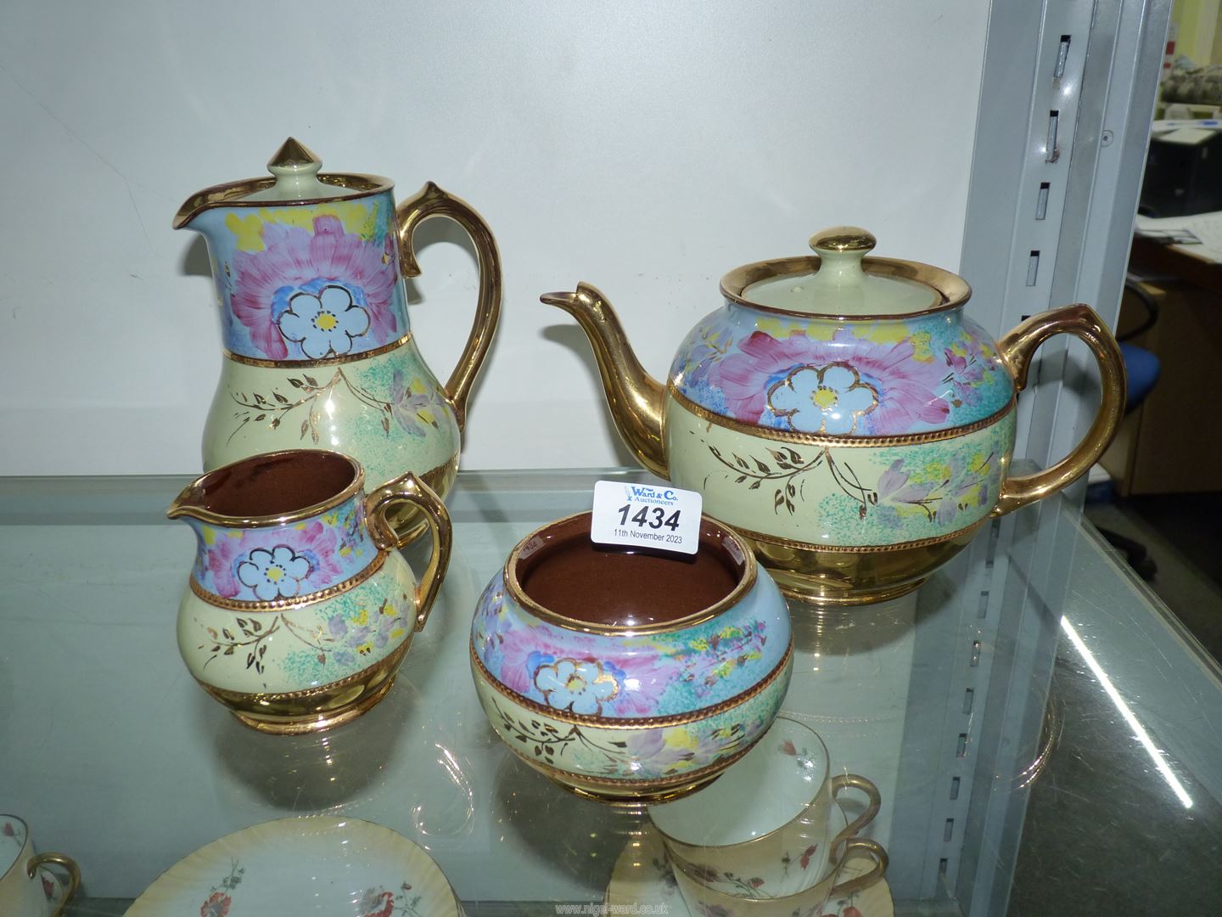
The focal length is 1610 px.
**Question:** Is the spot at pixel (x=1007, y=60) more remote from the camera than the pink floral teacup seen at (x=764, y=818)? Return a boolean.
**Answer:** True

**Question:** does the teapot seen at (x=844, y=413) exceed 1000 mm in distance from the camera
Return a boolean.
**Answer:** False

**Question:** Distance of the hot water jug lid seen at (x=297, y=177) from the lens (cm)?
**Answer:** That's 74.2 cm.

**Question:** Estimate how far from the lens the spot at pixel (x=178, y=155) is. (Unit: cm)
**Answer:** Its depth is about 84.1 cm.

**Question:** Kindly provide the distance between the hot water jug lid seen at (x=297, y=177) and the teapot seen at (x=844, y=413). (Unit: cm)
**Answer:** 27.6 cm or so.

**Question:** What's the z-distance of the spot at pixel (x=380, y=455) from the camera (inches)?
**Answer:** Estimated at 29.0 in.

